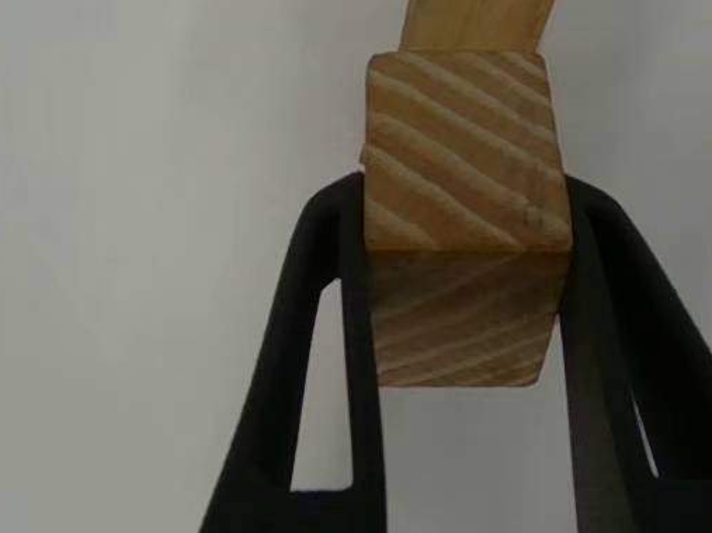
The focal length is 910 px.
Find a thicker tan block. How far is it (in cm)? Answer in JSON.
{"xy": [465, 192], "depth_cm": 11.3}
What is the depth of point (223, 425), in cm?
26.7
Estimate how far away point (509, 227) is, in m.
0.110
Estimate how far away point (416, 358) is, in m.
0.126
